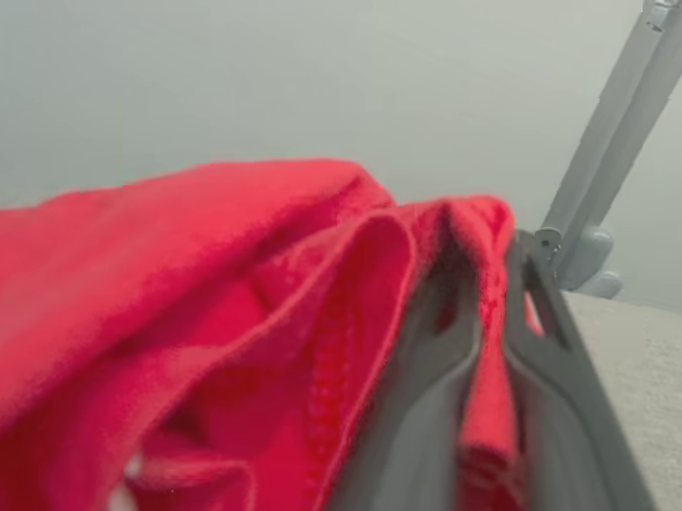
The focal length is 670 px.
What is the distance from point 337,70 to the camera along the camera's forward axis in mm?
587

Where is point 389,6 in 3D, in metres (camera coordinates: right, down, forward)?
(0.040, -0.212, 0.548)

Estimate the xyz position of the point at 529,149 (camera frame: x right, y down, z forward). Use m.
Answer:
(0.181, -0.103, 0.613)

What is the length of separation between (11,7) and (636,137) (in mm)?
565

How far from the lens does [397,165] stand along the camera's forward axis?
2.088 ft

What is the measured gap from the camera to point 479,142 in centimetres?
61.4

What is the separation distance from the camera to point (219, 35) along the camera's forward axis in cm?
58.0

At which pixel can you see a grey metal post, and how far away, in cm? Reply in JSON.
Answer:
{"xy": [673, 25], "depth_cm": 53.3}

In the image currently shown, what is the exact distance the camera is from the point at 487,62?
566 mm

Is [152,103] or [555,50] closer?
[555,50]

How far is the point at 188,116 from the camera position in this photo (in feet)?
2.064

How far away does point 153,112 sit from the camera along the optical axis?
0.630 m

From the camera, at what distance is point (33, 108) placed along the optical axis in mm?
639

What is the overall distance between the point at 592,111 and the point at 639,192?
0.119 meters

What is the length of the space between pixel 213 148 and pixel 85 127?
114mm

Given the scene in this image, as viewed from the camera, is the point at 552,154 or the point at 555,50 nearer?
the point at 555,50

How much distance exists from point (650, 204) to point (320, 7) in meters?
0.389
